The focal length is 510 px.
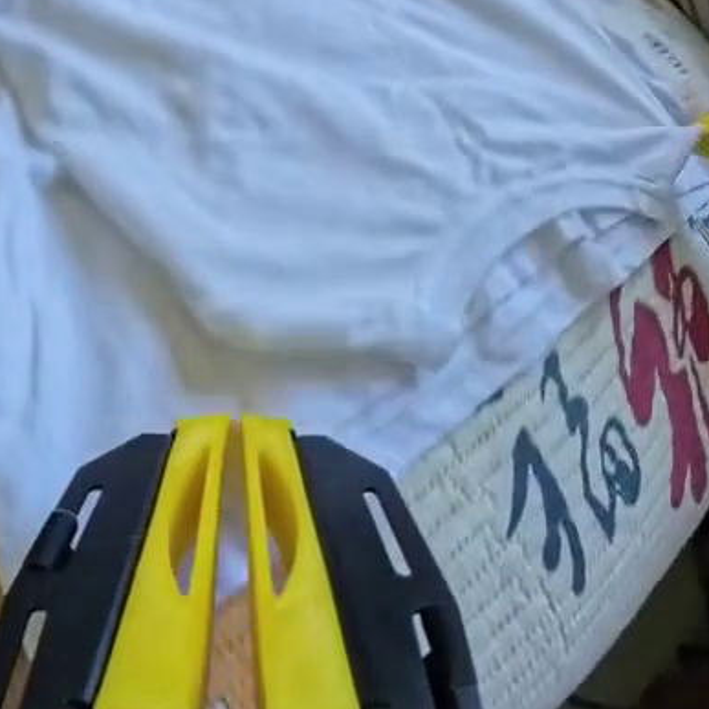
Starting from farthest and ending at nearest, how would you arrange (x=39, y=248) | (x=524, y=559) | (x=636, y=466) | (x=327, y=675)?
(x=636, y=466), (x=524, y=559), (x=39, y=248), (x=327, y=675)

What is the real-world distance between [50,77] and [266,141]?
89mm

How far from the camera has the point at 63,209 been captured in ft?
0.482

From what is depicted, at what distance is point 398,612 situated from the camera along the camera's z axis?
0.073 m

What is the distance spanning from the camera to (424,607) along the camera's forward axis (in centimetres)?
7.5

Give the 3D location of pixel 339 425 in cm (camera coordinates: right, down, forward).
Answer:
(-0.4, 2.2, 15.5)

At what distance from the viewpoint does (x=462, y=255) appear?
0.204 meters

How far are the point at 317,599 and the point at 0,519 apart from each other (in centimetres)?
8.7

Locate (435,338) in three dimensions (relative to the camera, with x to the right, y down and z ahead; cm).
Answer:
(2.9, -0.6, 18.6)

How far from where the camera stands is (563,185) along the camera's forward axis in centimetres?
25.1

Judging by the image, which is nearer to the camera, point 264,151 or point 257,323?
point 257,323

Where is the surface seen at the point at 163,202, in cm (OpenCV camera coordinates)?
(-6.0, -5.1, 15.6)

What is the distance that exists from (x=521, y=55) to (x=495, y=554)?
0.286 metres

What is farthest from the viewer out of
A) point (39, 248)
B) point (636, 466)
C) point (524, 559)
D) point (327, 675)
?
point (636, 466)

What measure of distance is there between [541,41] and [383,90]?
0.569 feet

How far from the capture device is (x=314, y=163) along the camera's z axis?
0.192 meters

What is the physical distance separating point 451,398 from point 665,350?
5.57 inches

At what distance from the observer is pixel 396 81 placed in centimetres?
23.0

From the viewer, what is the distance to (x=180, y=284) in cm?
14.9

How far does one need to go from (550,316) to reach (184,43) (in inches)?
7.64

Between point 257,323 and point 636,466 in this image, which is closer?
point 257,323

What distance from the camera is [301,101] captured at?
203 millimetres
